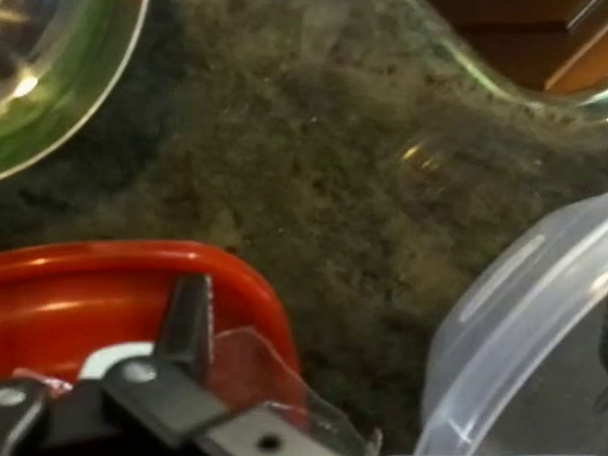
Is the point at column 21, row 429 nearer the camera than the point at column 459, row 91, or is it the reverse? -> point at column 21, row 429
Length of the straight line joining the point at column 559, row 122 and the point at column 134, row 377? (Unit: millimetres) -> 205
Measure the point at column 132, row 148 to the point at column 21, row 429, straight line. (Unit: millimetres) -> 154
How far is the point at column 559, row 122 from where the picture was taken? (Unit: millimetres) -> 268
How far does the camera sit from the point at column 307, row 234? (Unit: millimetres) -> 259
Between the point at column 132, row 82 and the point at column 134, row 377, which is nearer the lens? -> point at column 134, row 377
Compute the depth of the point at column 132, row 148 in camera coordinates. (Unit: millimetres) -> 241
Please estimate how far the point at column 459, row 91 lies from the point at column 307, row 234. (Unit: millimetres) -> 72
